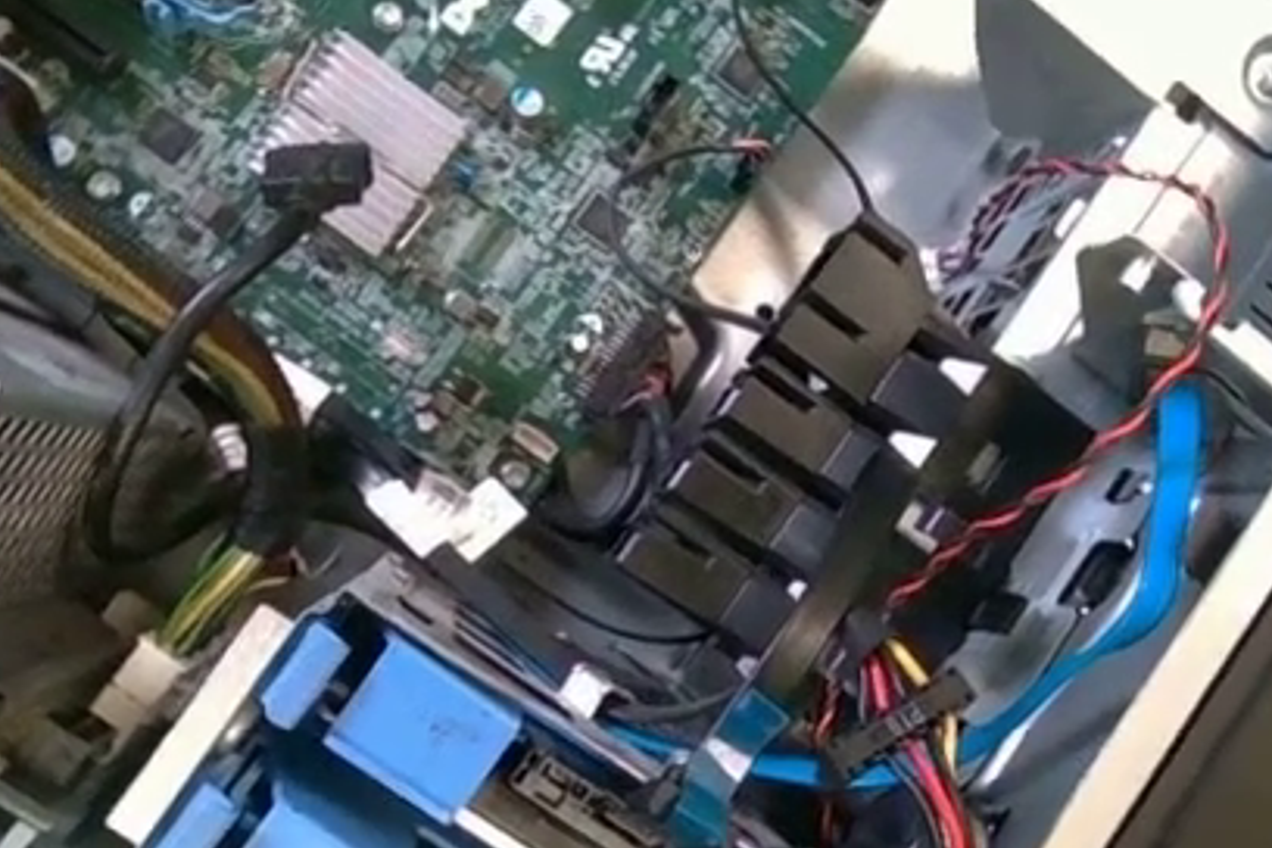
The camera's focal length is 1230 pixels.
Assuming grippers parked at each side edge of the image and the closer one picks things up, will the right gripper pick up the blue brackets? no
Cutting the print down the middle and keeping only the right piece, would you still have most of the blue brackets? no
